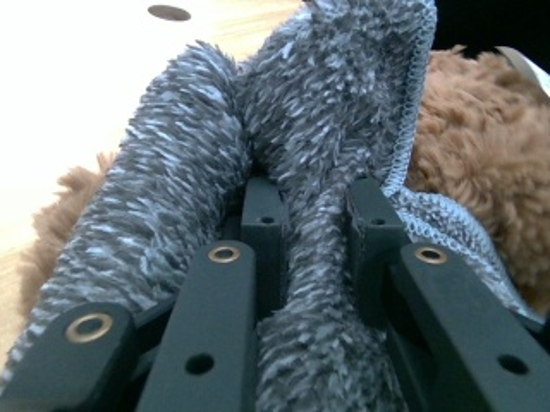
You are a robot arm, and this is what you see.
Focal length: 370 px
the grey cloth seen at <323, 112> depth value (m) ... 0.102
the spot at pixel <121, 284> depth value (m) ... 0.085
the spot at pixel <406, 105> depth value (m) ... 0.117
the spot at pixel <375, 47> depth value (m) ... 0.107
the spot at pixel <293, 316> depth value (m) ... 0.085
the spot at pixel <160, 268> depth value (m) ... 0.090
